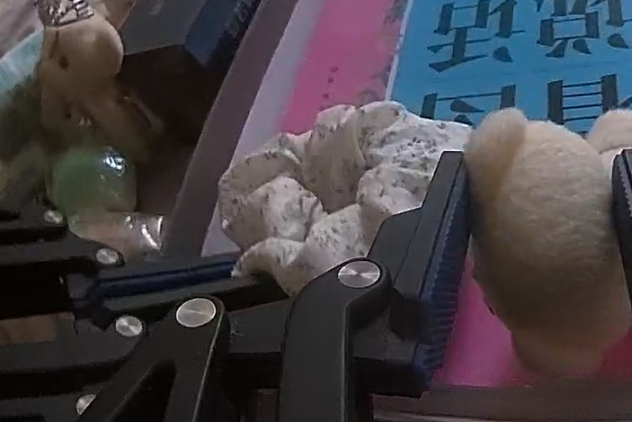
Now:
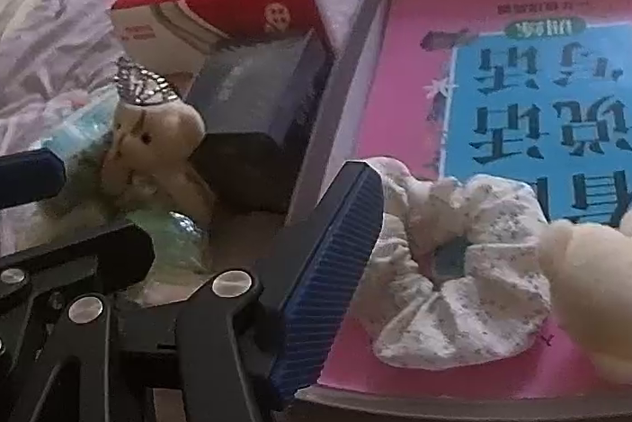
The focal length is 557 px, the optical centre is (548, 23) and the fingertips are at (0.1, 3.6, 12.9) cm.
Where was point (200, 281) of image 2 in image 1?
[120, 220]
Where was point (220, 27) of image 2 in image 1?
out of view
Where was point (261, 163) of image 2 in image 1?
[183, 81]
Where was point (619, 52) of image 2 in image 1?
out of view
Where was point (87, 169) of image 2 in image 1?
[24, 105]
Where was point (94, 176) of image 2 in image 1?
[34, 112]
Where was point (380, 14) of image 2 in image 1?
out of view
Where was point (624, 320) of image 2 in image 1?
[552, 288]
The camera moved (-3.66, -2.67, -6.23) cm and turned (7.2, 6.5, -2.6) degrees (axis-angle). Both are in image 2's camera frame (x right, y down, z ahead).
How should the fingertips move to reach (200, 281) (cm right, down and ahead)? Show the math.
In image 1: (120, 220)
Lens distortion: too large to triangulate
Depth by eye: about 19.9 cm
Right of the camera: about -16.0 cm
Down from the camera: about 11.8 cm
Offset = (right, down, depth) - fingertips = (-16.0, 11.8, 19.9) - (0.1, 3.6, 12.9) = (-16.1, 8.2, 7.0) cm
Would the fingertips close on that exact spot? no
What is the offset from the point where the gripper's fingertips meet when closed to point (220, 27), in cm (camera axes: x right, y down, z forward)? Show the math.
In image 1: out of view, so can't triangulate
Depth by eye: about 29.3 cm
Right of the camera: about -19.7 cm
Down from the camera: about 0.2 cm
Offset = (right, down, depth) - fingertips = (-19.7, 0.2, 29.3) - (0.1, 3.6, 12.9) = (-19.8, -3.4, 16.4) cm
Would the fingertips close on that exact spot? no
